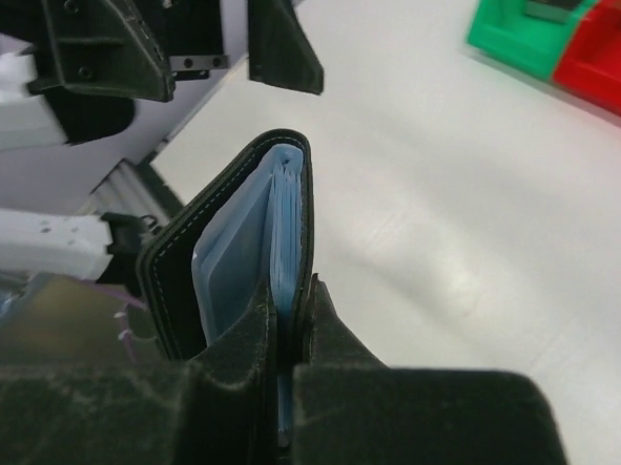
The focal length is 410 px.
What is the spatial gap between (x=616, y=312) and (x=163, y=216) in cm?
61.7

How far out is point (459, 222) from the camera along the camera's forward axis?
1.572ft

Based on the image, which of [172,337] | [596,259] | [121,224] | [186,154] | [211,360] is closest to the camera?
[211,360]

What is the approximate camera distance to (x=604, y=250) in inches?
16.16

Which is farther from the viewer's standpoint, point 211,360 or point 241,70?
point 241,70

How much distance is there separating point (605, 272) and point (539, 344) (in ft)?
0.32

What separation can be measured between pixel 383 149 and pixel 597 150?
244mm

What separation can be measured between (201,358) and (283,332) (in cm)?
2.5

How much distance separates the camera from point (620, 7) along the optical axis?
436mm

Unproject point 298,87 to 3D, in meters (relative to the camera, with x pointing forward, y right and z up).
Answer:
(0.246, -0.007, 0.086)

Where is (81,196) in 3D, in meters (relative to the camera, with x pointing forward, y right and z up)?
(0.762, -0.424, 0.066)

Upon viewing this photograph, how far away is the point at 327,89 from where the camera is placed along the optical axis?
2.065 feet

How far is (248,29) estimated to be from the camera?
260mm

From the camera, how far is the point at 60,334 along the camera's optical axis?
67.5 cm

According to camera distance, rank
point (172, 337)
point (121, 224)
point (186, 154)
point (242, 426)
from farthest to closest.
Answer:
point (186, 154) → point (121, 224) → point (172, 337) → point (242, 426)

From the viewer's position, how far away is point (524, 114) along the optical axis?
0.49m

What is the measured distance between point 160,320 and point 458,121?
1.603 ft

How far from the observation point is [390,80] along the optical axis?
1.932ft

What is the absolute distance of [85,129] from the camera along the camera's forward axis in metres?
0.33

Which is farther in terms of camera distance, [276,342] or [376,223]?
[376,223]

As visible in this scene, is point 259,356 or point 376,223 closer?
point 259,356

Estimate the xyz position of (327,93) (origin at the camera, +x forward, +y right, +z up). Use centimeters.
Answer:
(62.6, 2.6, 21.0)

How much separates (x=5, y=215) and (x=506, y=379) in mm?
505
